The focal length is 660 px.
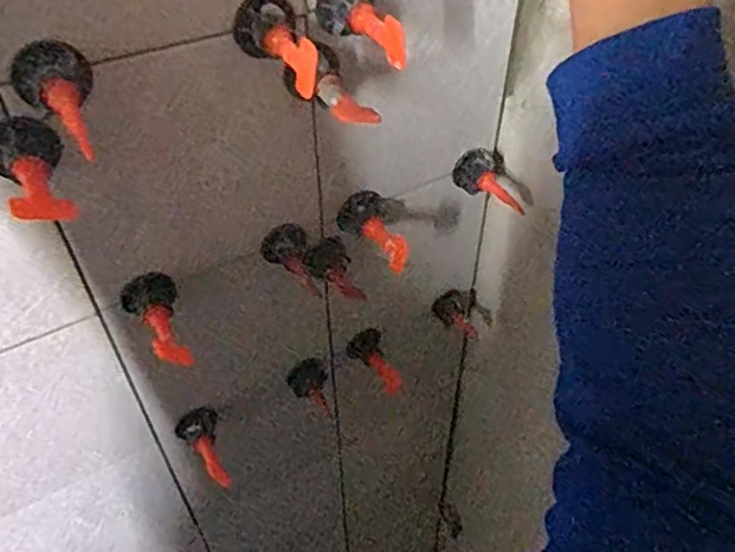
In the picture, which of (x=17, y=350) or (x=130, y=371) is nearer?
(x=17, y=350)

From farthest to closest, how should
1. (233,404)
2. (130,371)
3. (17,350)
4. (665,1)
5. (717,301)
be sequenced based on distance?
1. (233,404)
2. (130,371)
3. (17,350)
4. (717,301)
5. (665,1)

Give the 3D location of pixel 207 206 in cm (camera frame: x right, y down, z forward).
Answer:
(-9.5, -4.1, 39.9)

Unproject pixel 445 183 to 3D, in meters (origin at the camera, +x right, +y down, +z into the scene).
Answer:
(0.059, -0.070, 0.499)

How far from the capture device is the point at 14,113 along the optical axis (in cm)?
30.8

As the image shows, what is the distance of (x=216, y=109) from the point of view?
0.36m

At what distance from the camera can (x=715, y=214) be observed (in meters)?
0.28

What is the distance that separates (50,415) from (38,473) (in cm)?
6.1

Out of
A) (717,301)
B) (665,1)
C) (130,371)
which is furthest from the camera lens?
(130,371)

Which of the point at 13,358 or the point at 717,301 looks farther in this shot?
the point at 13,358

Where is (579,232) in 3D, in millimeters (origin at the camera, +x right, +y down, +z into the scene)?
(98, -20, 304)

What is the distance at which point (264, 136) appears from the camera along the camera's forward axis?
0.39 metres

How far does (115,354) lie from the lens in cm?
43.3

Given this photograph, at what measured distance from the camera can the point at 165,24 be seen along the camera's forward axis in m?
0.32

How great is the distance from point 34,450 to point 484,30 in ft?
1.32

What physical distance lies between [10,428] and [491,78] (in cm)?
38.6

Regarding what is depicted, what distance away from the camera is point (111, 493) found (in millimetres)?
525

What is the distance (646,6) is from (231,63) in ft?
0.65

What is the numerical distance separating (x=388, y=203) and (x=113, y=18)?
23.1 cm

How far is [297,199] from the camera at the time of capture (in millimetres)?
428

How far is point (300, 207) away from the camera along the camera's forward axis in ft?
1.42

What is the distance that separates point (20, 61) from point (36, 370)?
0.630 ft

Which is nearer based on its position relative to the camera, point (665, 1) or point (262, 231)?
point (665, 1)
